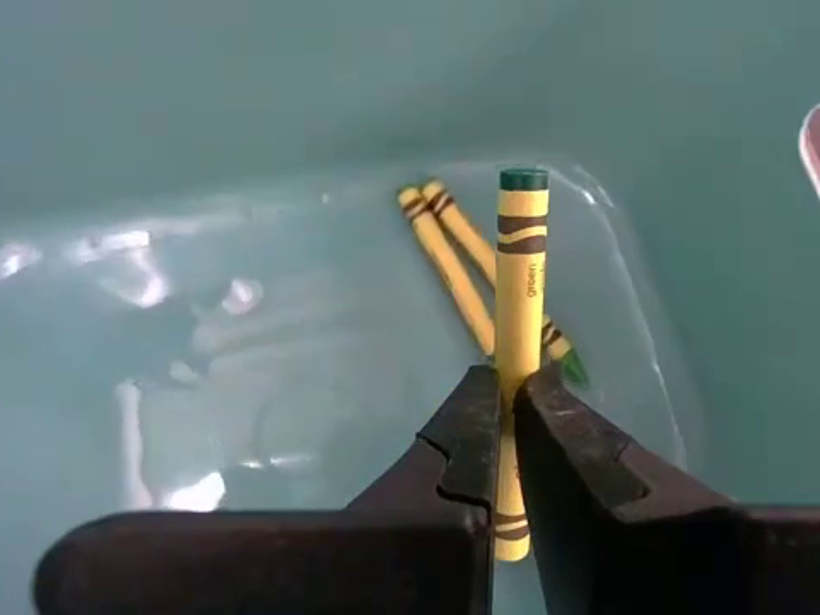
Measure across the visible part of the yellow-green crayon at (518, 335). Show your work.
Real size: about 7.2 cm
Edge pixels: (512, 561), (523, 170)
Apparent size = sqrt((523 - 512)^2 + (561 - 170)^2) = 391 px
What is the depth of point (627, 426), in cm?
19.4
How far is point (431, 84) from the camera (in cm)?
16.2
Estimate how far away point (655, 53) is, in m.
0.154
